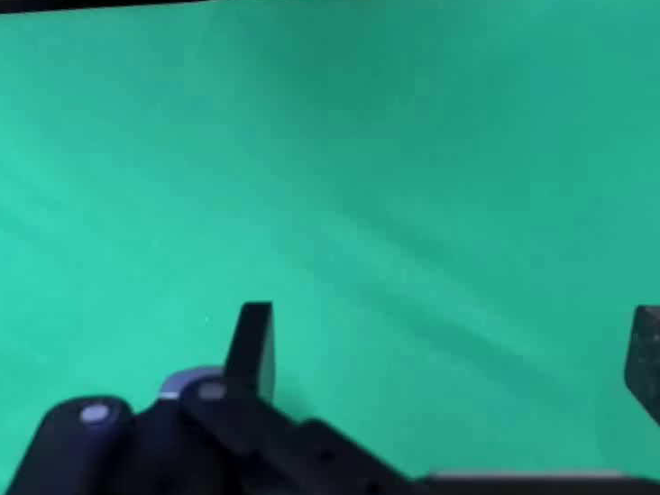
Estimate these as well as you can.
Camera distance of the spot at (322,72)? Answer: 19.2in.
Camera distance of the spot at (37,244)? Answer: 19.1in.
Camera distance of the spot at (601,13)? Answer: 19.9in.
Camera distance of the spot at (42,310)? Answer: 19.4in.
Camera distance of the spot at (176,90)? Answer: 18.8in.
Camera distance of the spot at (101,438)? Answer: 4.0in.
